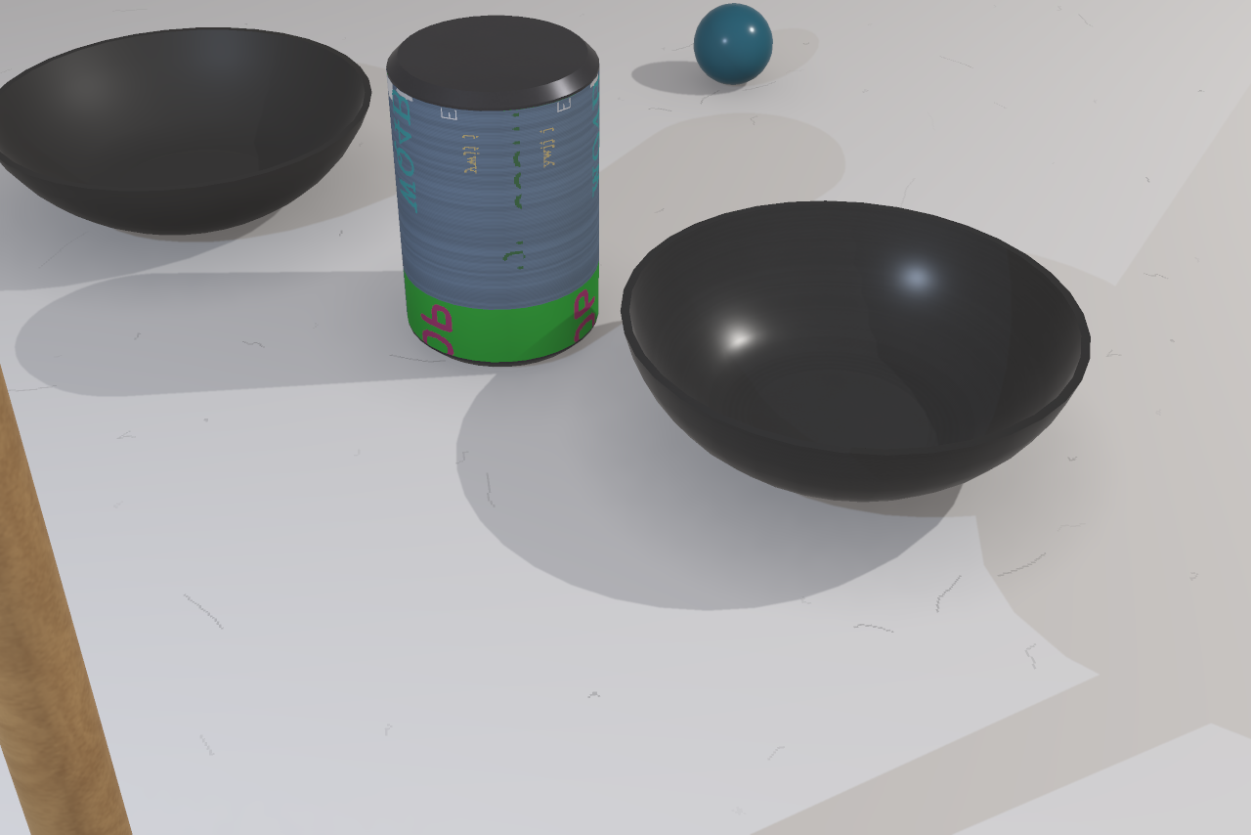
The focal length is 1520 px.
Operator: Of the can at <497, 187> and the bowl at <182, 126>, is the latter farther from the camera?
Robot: yes
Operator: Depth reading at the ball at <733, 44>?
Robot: Close to 742 millimetres.
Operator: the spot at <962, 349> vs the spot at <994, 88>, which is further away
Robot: That would be the spot at <994, 88>.
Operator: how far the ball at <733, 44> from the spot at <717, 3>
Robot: The distance is about 127 millimetres.
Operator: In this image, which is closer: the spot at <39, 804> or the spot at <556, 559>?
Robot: The spot at <39, 804> is nearer.
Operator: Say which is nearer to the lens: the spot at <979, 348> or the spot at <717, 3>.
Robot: The closer one is the spot at <979, 348>.
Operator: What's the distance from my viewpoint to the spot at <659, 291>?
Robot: Roughly 538 millimetres from the viewpoint.
